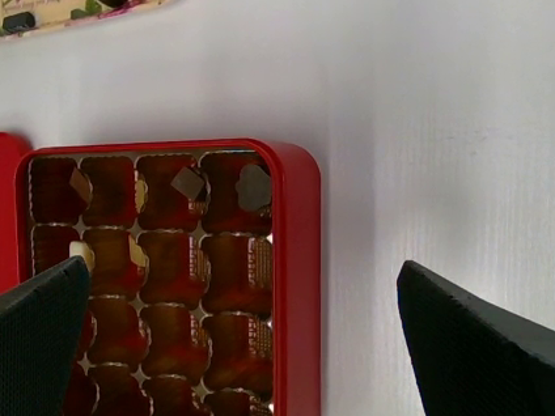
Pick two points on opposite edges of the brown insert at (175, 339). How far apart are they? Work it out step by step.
Physical span ≈ 3.9 cm
Opposite edges: (175, 306), (175, 374)
Apparent span = 374 - 306 = 68 px
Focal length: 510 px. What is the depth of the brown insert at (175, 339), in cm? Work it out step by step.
Distance from the camera = focal length × physical span / apparent span = 510 × 3.9 / 68 = 29.2 cm
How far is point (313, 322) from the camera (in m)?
0.285
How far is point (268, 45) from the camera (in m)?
0.300
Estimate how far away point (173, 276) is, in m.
0.298
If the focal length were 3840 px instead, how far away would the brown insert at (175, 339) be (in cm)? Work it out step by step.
Distance from the camera = focal length × physical span / apparent span = 3840 × 3.9 / 68 = 220.2 cm
